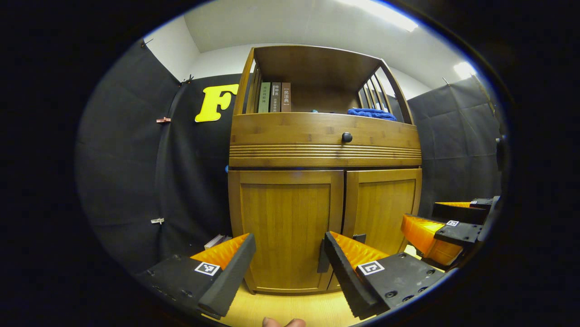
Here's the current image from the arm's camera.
At what distance from the camera does the spot at (376, 223) appear?
Answer:
approx. 33.0cm
How far off is the spot at (312, 63) from whoever took this picture?
Answer:
approx. 52.2cm
Which one is more in the foreground, the spot at (281, 232) or the spot at (195, 122)?
Answer:
the spot at (281, 232)
Estimate depth: the spot at (343, 191).
Answer:
approx. 33.5cm
How much distance separates the camera from the spot at (239, 184)?
Answer:
approx. 33.2cm
